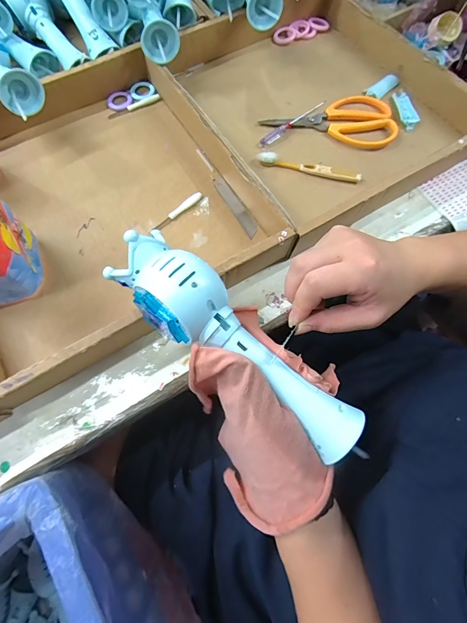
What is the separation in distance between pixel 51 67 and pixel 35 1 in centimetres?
9.4

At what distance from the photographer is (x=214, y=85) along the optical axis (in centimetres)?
48.5

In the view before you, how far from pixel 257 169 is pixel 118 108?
23.1 centimetres

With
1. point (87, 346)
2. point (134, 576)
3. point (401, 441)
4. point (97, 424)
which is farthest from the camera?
point (134, 576)

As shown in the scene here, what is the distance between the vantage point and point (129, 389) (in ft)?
1.157

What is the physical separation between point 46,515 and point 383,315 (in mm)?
324

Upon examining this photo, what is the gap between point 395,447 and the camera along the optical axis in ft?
0.914

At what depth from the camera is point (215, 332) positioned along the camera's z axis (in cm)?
26.7

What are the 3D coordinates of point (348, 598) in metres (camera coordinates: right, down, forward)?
(0.080, 0.201, 0.259)

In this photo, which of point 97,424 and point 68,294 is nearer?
point 97,424

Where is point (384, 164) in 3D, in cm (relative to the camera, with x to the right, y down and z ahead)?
(20.7, -20.6, 46.1)

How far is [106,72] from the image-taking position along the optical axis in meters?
0.447

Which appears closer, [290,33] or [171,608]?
[171,608]

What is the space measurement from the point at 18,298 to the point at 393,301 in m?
0.371

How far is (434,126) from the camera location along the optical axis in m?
0.498

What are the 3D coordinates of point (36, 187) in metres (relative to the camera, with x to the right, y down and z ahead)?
(-0.265, -0.168, 0.419)

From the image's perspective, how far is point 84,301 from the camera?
374 mm

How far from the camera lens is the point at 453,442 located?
243 mm

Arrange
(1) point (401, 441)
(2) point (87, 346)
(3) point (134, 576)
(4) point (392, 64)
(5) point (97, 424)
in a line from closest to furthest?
(1) point (401, 441) < (2) point (87, 346) < (5) point (97, 424) < (3) point (134, 576) < (4) point (392, 64)

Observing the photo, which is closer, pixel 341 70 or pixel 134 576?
pixel 134 576

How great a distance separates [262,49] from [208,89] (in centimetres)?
13.1

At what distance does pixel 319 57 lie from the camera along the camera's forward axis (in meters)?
0.524

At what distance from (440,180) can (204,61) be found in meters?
0.409
